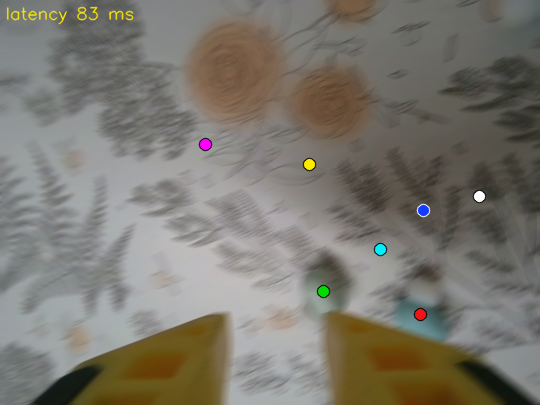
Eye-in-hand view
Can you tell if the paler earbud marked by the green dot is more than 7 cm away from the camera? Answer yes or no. yes
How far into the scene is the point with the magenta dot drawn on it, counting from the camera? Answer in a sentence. The photo places the point with the magenta dot drawn on it at a depth of 14.6 cm.
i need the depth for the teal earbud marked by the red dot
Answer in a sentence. The camera is separated from the teal earbud marked by the red dot by 12.7 cm.
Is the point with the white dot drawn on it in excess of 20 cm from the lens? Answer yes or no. no
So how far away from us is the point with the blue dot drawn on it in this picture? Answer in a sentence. The point with the blue dot drawn on it has a depth from the camera of 13.0 cm.
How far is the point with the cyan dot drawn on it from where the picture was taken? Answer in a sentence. From the viewpoint of this photo, the point with the cyan dot drawn on it is 13.6 cm away.
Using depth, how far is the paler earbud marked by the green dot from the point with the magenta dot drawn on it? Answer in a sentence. The paler earbud marked by the green dot and the point with the magenta dot drawn on it sit about 8.0 cm from each other.
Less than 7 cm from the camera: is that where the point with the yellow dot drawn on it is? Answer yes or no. no
